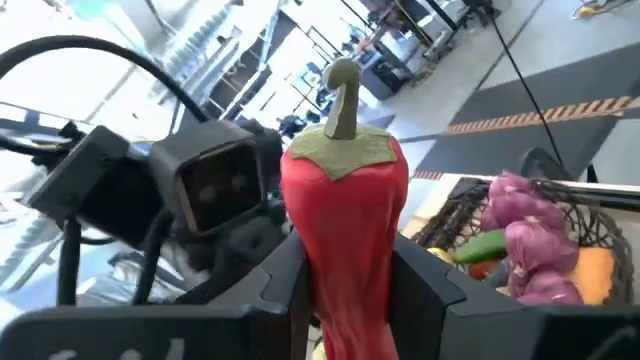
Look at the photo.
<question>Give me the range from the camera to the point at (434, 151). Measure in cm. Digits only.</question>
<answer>292.3</answer>
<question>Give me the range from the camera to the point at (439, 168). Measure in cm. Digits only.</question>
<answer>263.9</answer>
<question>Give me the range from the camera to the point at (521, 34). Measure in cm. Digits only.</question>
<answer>307.9</answer>
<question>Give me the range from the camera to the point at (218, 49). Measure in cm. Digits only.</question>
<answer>473.1</answer>
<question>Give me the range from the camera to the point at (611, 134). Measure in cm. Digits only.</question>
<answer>155.4</answer>
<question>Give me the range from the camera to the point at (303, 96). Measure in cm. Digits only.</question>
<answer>517.8</answer>
